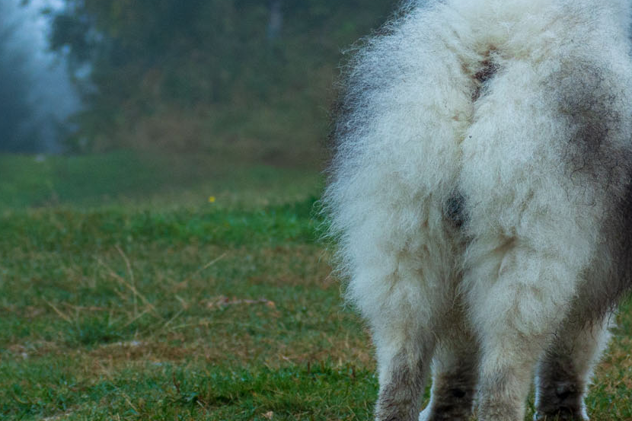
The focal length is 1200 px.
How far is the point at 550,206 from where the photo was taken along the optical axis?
3413mm

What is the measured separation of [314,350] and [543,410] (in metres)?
1.64

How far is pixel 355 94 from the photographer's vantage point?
151 inches

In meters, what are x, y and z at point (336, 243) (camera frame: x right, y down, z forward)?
(0.07, 0.11, 4.15)

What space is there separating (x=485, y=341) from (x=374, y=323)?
0.34 m

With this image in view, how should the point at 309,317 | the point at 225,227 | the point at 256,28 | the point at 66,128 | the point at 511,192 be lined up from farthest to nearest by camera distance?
the point at 66,128
the point at 256,28
the point at 225,227
the point at 309,317
the point at 511,192

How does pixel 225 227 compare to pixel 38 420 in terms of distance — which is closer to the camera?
pixel 38 420

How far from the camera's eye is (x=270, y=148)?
2191 cm

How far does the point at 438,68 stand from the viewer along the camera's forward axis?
3.51 meters

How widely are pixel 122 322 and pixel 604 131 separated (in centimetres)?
394

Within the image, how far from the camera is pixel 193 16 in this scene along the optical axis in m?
29.3

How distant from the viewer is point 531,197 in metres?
3.41

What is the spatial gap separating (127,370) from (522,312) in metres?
2.76

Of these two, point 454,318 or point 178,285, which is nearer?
point 454,318

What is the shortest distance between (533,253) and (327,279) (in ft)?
15.5

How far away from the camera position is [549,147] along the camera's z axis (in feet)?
11.2

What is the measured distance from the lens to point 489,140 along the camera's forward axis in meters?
3.38

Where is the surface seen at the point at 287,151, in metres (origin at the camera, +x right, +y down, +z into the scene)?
(-0.52, -1.07, 21.78)

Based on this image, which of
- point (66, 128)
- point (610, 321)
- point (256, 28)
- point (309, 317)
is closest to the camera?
point (610, 321)

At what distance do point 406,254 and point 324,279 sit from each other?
460 centimetres

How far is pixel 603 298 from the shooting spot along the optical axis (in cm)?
410

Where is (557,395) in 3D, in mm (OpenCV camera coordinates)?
(941, 718, 4675)
